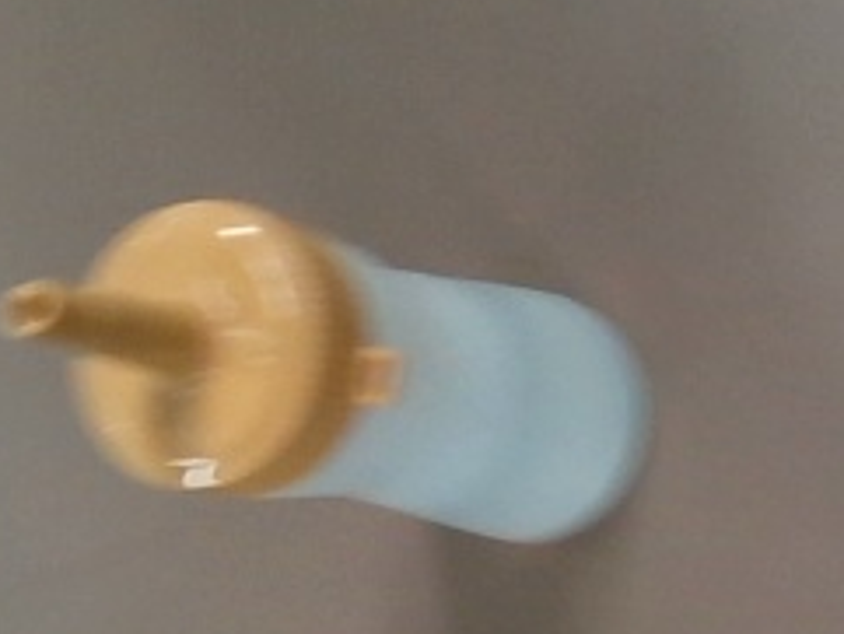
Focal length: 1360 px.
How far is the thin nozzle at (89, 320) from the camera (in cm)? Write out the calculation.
Actual size ≈ 3.6 cm
Edges: (3, 300), (204, 347)
Size in pixels = √((204 - 3)² + (347 - 300)²) = 206 px
Distance from the camera = focal length × actual size / size in pixels = 1360 × 3.6 / 206 = 23.8 cm
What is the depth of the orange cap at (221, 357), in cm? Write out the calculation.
Actual size ≈ 5.9 cm
Edges: (120, 233), (311, 466)
Size in pixels = √((311 - 120)² + (466 - 233)²) = 301 px
Distance from the camera = focal length × actual size / size in pixels = 1360 × 5.9 / 301 = 26.7 cm
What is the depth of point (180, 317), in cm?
24.8
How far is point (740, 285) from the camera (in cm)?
36.7
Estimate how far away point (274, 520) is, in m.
0.42
